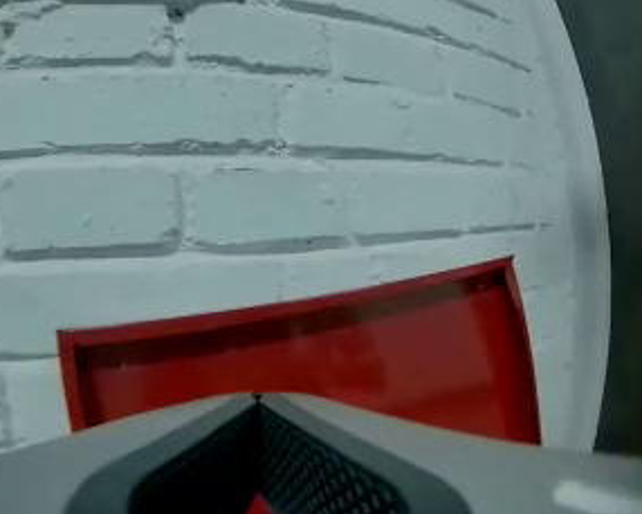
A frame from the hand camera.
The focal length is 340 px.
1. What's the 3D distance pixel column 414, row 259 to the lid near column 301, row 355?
Roughly 11.5 cm.
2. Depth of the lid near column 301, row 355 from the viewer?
Maybe 22.8 cm.
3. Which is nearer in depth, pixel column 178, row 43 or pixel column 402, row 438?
That's pixel column 402, row 438.
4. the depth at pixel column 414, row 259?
Its depth is about 27.2 cm.
